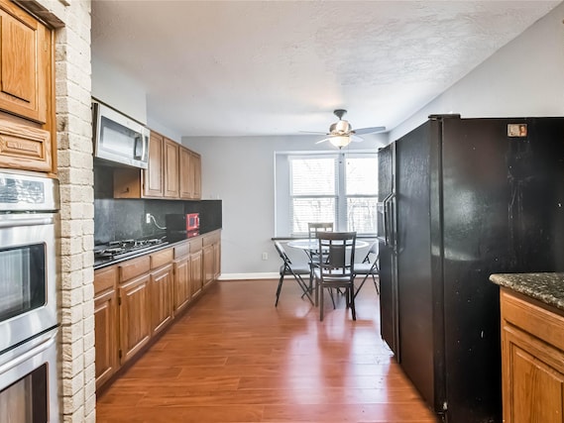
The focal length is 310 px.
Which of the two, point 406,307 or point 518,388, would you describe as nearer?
point 518,388

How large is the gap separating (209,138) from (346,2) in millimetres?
3841

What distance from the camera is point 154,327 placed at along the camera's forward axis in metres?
2.82

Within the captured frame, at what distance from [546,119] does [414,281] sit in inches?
45.5

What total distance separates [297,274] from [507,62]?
2.96 m

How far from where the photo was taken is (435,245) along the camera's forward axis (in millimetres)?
1687

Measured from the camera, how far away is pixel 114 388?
2.22 m

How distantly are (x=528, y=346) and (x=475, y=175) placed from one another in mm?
854

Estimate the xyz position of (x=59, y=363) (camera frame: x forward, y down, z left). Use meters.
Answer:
(1.55, 0.74, 1.08)

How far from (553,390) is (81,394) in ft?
6.99

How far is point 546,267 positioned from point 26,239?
254cm

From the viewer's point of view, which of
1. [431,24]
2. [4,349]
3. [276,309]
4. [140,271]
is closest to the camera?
[4,349]

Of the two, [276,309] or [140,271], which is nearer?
[140,271]

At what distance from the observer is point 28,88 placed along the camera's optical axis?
4.59 ft

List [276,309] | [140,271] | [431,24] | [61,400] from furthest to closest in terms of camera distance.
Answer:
[276,309] > [140,271] > [431,24] > [61,400]

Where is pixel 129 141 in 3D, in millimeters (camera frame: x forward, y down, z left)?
(2706, -603, 1303)

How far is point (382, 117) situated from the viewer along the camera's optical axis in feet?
13.9

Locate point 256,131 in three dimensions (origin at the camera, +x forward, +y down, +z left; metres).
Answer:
(4.91, -1.27, 0.40)

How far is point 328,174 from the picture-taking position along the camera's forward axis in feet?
17.6

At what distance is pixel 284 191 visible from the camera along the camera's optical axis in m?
5.37

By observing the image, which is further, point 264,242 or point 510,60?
point 264,242

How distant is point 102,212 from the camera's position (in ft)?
9.99

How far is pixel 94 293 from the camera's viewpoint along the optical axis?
1.93 m
